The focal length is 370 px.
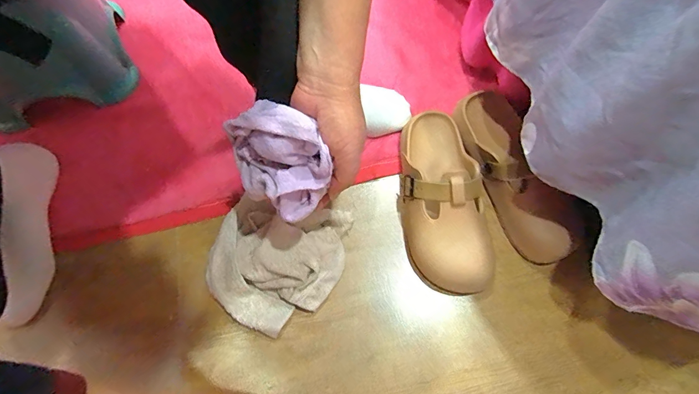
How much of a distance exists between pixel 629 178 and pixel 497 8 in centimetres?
23.6

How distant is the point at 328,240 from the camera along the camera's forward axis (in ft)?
1.58

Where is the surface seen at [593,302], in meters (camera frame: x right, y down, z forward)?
(0.313, 0.135, 0.466)

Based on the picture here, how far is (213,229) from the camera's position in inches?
20.07

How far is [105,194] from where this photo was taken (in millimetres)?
522

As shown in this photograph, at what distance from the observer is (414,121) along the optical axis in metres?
0.53

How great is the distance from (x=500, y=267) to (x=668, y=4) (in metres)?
0.33

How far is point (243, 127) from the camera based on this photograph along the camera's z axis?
336 mm

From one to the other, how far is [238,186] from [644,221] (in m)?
0.46

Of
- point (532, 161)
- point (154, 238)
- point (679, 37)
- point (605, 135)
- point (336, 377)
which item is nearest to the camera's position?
point (679, 37)

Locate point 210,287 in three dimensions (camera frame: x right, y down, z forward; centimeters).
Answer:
(-17.4, 11.3, 46.8)

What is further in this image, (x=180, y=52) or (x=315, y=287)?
(x=180, y=52)

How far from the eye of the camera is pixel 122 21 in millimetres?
610

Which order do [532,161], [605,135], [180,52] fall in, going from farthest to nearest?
[180,52]
[532,161]
[605,135]

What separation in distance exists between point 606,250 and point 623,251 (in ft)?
0.08

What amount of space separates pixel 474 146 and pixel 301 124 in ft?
0.94

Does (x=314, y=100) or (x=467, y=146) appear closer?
(x=314, y=100)

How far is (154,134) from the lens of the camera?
55.7cm

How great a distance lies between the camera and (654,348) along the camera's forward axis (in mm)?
441

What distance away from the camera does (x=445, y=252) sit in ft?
1.50

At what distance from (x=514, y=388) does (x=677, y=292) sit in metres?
0.24

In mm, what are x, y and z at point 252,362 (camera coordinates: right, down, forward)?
(-118, 201, 454)

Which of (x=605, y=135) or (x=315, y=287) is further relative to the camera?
(x=315, y=287)
